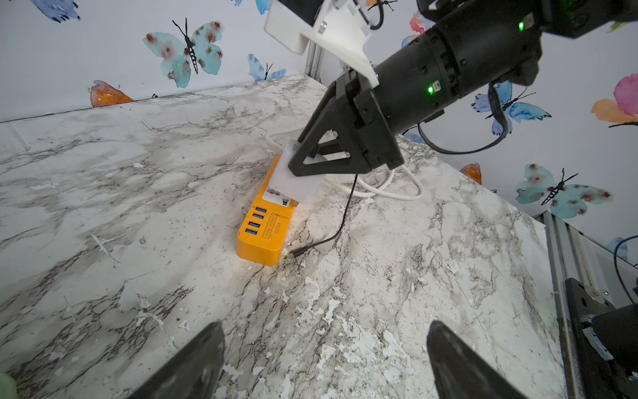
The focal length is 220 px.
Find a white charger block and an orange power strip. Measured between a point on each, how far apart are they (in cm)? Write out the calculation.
White charger block: pixel (295, 187), depth ≈ 22.8 cm
Orange power strip: pixel (262, 233), depth ≈ 23.4 cm
Difference across the image ≈ 5.7 cm
Depth difference = 23.4 − 22.8 = 0.6 cm
Total distance = √(difference across the image² + depth difference²) = √(5.7² + 0.6²) = 5.7 cm
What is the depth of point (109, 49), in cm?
34.6
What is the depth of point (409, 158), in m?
0.522
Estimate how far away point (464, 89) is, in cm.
15.3
